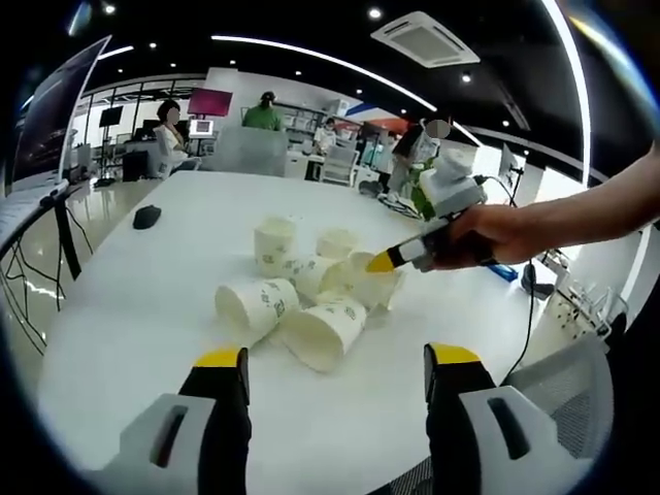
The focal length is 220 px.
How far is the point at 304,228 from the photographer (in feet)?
1.825

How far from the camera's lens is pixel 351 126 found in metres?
4.971

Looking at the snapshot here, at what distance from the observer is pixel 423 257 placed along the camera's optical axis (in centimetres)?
25.4

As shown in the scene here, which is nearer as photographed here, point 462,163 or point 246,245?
point 462,163

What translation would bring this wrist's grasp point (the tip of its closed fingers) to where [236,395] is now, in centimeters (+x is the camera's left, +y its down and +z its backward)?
(3.7, 1.0, 5.9)

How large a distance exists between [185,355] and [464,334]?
1.412 feet

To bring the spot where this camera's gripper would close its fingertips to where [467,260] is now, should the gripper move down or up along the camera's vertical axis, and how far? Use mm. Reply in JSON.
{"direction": "up", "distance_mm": 32}

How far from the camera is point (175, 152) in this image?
1.433 metres

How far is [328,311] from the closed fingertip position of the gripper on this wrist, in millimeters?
94

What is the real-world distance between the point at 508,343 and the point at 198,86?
547.9cm

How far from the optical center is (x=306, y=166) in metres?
2.804

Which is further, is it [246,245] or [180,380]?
[246,245]

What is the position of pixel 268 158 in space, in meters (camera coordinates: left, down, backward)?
(0.420, -0.552, -1.245)

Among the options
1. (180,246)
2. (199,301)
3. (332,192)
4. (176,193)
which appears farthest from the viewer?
(332,192)

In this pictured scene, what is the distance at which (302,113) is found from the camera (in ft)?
14.278

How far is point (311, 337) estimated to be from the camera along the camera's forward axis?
213 millimetres

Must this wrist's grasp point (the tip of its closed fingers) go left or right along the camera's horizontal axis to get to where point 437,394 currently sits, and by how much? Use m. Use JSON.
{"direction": "right", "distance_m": 0.044}

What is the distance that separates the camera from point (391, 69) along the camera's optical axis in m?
3.001

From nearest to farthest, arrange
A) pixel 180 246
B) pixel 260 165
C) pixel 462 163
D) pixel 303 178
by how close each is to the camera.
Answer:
pixel 462 163
pixel 180 246
pixel 260 165
pixel 303 178

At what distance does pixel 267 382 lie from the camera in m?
0.188

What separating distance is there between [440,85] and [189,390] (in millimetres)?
4725

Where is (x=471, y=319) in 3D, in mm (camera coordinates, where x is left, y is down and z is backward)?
(-282, 151, -368)

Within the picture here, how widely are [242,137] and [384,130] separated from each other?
335.7cm

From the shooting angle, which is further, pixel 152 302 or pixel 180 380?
pixel 152 302

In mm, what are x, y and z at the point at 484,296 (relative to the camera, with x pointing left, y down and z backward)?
(-395, 134, -469)

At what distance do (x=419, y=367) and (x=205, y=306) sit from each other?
11.85 inches

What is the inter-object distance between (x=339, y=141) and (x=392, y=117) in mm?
2080
